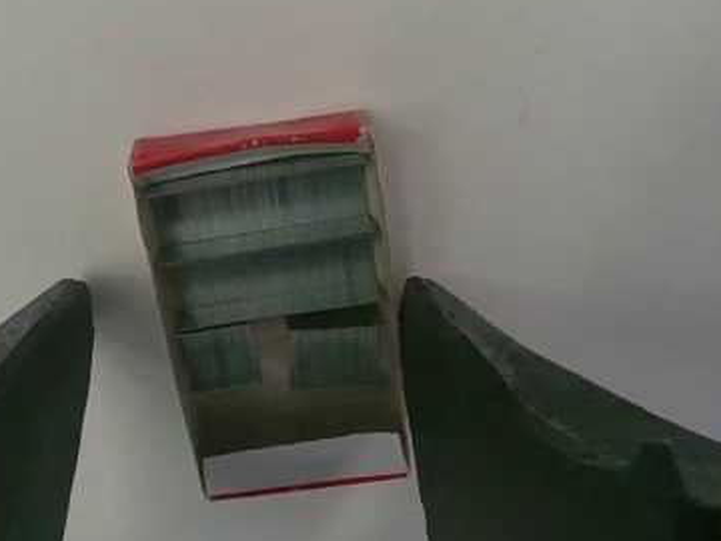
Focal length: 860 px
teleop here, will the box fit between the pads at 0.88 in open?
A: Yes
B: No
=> B: No
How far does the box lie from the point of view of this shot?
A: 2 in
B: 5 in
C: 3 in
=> B: 5 in
